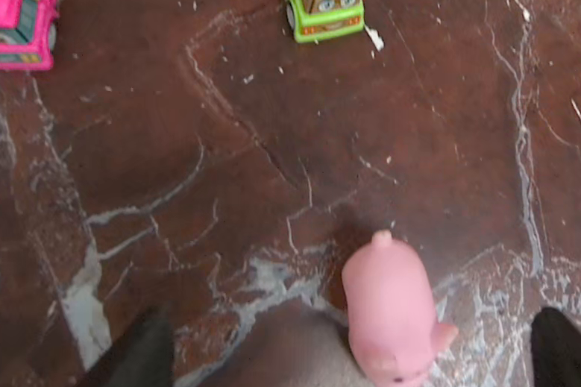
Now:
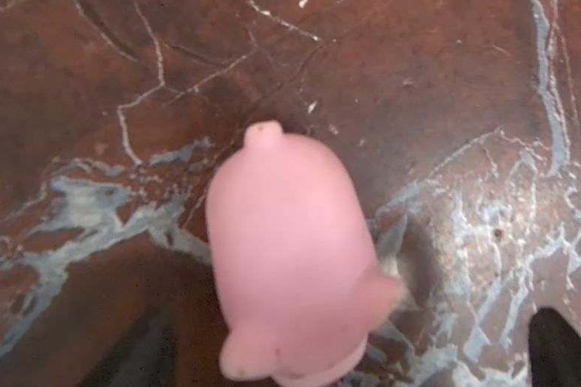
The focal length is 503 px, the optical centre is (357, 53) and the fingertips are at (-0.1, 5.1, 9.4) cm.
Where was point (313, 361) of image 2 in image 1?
[406, 376]
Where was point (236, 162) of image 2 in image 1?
[367, 251]
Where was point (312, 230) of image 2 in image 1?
[409, 293]
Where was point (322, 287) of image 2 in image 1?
[415, 328]
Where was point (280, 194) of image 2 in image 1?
[394, 271]
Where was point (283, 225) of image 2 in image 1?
[395, 288]
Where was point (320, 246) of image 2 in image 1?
[413, 303]
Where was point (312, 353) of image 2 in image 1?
[406, 370]
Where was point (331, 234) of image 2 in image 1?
[418, 297]
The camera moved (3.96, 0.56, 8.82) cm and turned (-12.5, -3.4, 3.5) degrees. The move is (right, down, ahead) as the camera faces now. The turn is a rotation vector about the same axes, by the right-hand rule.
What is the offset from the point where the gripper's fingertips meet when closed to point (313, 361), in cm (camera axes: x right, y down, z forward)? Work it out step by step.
Match in image 1: (406, 376)
Lens distortion: small
Without the rotation = (406, 376) rotated by (12.5, 3.4, -3.5) degrees = (444, 236)
Disparity in x = 444 − 313 = 131 px
Pixels from centre = 444 − 357 = 87 px
Depth = (focal length × move right − pixels from centre × move ahead) ÷ disparity = (503 × 3.96 − 87 × 8.82) ÷ 131 = (1991.88 − 767.34) ÷ 131 = 1224.54 ÷ 131 = 9.3 cm
Right of the camera ≈ -0.8 cm
Down from the camera ≈ 5.3 cm
From the fingertips = (right, down, depth) − fingertips = (-0.8, 5.3, 9.3) − (-0.1, 5.1, 9.4) = (-0.7, 0.2, -0.1) cm
Is that point where the fingertips would close? yes
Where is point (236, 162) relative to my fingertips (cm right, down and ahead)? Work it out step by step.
Match in image 1: (367, 251)
Lens distortion: small
Without the rotation = (367, 251) rotated by (12.5, 3.4, -3.5) degrees = (404, 131)
Disparity in x = 404 − 236 = 168 px
Pixels from centre = 404 − 357 = 47 px
Depth = (focal length × move right − pixels from centre × move ahead) ÷ disparity = (503 × 3.96 − 47 × 8.82) ÷ 168 = (1991.88 − 414.54) ÷ 168 = 1577.34 ÷ 168 = 9.4 cm
Right of the camera = (x − centre x) × depth ÷ focal length = (236 − 357) × 9.4 ÷ 503 = -2.3 cm
Down from the camera = (y − centre y) × depth ÷ focal length = (162 − 53) × 9.4 ÷ 503 = 2.0 cm
From the fingertips = (right, down, depth) − fingertips = (-2.3, 2.0, 9.4) − (-0.1, 5.1, 9.4) = (-2.2, -3.1, 0.0) cm
Is that point where the fingertips would close? no
